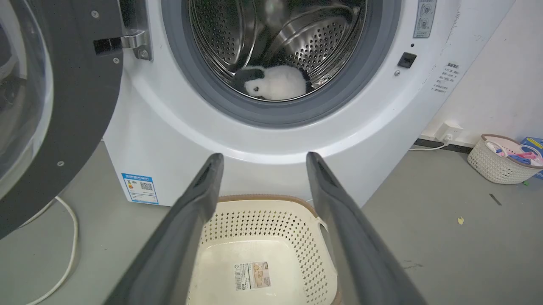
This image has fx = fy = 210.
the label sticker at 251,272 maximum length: 8 cm.
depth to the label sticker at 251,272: 48 cm.
